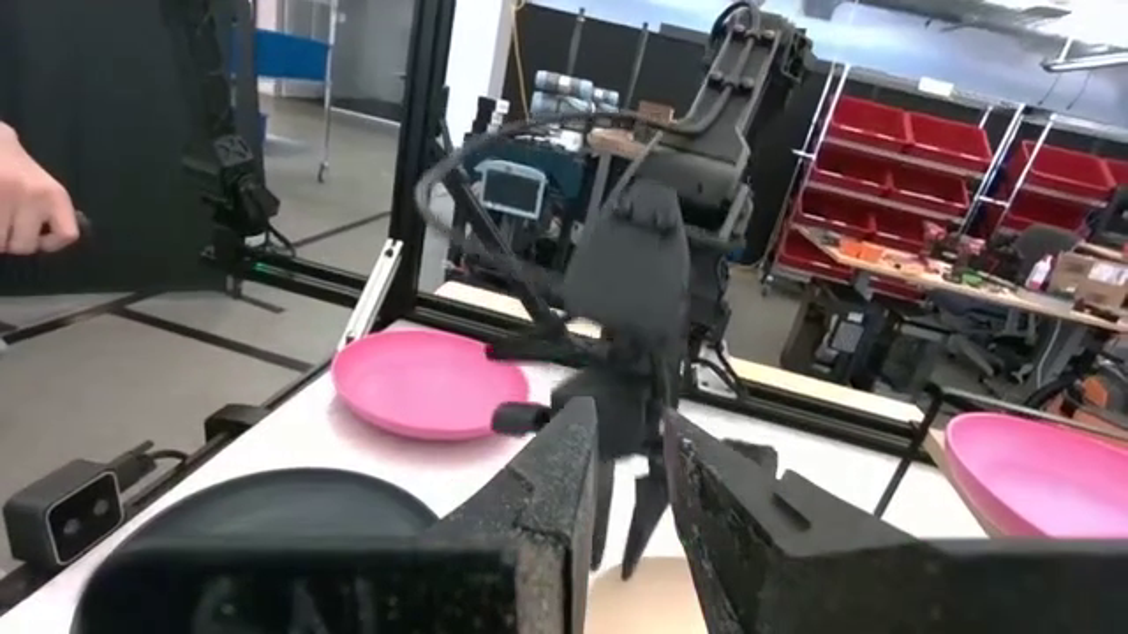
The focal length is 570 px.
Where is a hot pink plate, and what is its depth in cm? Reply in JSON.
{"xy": [420, 384], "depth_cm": 58.2}
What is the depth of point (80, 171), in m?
1.95
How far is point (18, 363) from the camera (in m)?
1.69
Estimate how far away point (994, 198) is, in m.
3.60
